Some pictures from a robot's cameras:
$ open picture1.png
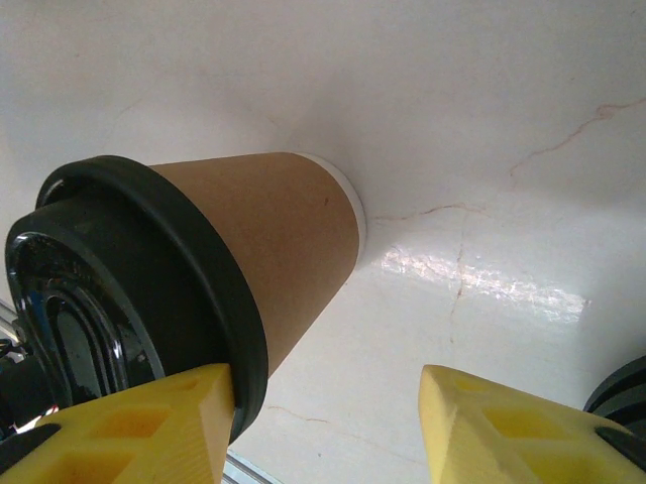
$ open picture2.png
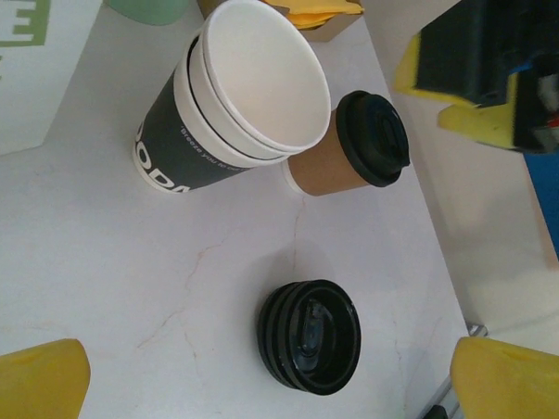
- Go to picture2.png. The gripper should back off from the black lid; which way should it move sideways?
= left
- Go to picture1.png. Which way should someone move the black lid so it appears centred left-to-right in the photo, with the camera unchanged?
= right
